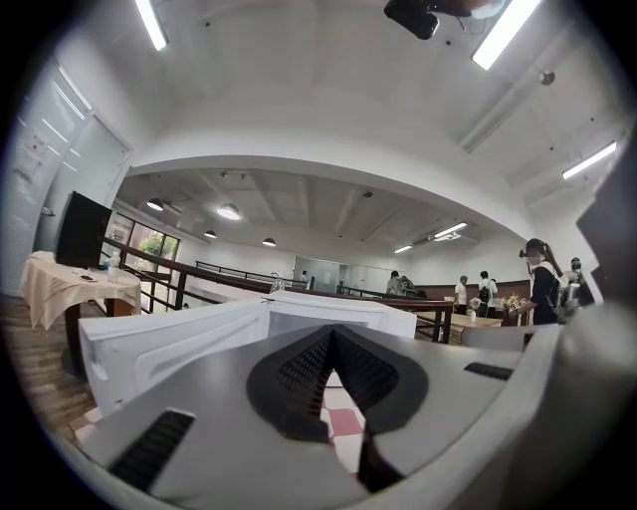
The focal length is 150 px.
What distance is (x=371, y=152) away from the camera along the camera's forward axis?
1369 mm

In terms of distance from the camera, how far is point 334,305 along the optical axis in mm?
387

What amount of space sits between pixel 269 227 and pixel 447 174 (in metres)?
4.322

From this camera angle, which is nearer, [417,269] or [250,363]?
[250,363]

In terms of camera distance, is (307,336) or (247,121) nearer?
(307,336)

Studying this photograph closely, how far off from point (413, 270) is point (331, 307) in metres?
5.054

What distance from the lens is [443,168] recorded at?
146.5 centimetres

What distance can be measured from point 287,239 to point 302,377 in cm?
442.2

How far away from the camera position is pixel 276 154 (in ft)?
4.140

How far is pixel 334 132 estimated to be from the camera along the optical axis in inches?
53.89

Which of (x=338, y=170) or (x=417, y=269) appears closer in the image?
(x=338, y=170)

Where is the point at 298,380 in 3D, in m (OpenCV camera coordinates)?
(-0.015, 0.068, 0.064)

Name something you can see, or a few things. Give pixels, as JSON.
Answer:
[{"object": "door", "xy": [180, 344]}]

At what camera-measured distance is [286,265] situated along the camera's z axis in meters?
4.225

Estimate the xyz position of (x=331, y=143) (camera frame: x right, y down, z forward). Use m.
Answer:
(0.048, -1.086, 1.339)

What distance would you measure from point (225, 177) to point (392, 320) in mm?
3834

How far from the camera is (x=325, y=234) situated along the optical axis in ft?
14.630

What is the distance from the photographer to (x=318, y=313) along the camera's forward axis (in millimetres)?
378
